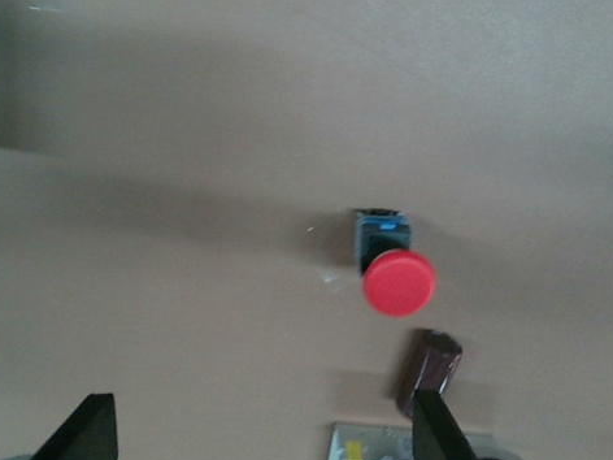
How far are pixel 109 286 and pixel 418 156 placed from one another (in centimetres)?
22.6

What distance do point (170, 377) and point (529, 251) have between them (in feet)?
0.893

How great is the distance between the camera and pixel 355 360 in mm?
376

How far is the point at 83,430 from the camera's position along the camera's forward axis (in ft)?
0.421

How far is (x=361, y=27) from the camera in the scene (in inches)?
11.46

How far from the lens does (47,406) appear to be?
0.379 m

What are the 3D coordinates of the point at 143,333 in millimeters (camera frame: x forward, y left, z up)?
(360, 117, -74)

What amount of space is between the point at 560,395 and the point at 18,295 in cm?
40.7

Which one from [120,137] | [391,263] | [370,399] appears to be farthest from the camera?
[370,399]

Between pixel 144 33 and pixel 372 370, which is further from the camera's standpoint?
pixel 372 370

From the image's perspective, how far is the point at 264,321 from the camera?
1.183 feet

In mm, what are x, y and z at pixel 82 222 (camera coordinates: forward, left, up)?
(328, 148, 5)

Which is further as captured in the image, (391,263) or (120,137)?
(120,137)

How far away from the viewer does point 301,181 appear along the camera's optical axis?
324mm

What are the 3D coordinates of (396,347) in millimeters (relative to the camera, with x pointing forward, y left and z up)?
(373, -66, -86)

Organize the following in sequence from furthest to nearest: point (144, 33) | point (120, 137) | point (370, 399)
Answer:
point (370, 399) → point (120, 137) → point (144, 33)

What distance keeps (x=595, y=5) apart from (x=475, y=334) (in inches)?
8.95

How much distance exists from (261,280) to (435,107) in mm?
161

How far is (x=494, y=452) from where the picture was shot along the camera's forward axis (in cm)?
40.1

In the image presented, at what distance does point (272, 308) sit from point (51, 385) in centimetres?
17.7

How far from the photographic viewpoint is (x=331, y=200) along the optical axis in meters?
0.329

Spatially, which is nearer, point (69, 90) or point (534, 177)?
point (69, 90)

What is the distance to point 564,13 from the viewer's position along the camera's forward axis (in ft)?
0.958
